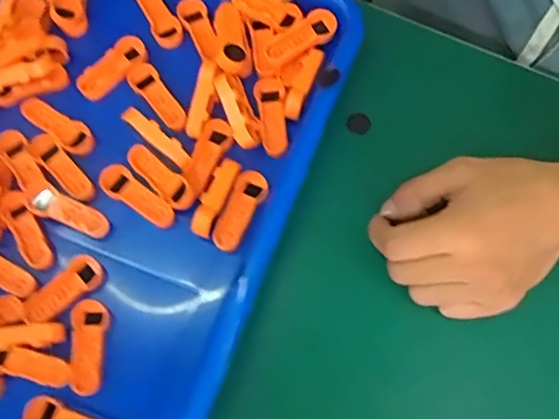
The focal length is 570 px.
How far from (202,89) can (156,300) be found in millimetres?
133

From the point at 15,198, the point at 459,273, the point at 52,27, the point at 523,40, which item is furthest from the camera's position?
the point at 523,40

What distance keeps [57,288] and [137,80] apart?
0.464 ft

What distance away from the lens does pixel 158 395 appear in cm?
31.4

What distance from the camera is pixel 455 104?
0.395 metres

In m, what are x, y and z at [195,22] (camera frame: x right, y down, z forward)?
(-0.057, -0.127, 0.388)

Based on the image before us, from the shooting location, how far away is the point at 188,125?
36.0 cm

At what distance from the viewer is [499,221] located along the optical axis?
0.975ft

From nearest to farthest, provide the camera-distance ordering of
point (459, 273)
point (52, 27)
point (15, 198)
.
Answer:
point (459, 273)
point (15, 198)
point (52, 27)

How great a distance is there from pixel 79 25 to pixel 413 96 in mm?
232

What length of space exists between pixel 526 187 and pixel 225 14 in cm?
21.8

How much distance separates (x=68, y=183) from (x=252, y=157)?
0.376 feet

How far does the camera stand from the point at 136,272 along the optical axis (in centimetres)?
33.7

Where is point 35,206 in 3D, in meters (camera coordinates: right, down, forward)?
(-0.147, -0.002, 0.346)

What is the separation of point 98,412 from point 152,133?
16.4cm

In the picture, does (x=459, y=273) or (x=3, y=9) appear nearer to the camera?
(x=459, y=273)

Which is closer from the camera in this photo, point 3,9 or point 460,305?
point 460,305

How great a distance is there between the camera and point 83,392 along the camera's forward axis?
314 millimetres

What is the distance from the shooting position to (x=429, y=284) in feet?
1.044

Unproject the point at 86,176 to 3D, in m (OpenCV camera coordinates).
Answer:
(-0.120, -0.021, 0.356)

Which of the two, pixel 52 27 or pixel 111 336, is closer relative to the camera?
pixel 111 336

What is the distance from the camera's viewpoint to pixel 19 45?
358 millimetres

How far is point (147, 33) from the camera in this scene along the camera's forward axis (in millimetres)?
383
